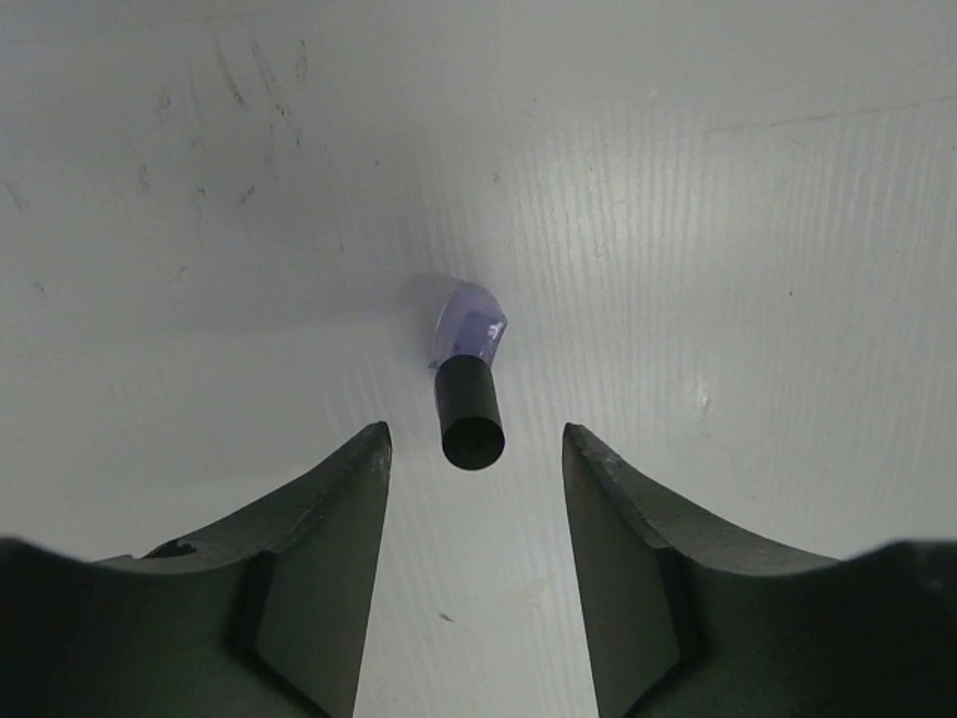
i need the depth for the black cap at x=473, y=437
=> 13.3 cm
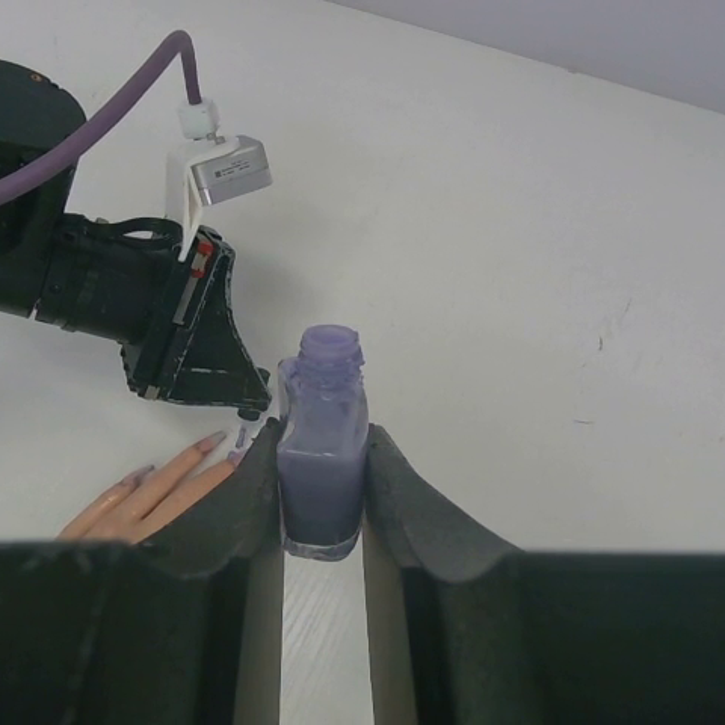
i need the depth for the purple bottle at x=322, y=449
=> 11.8 cm
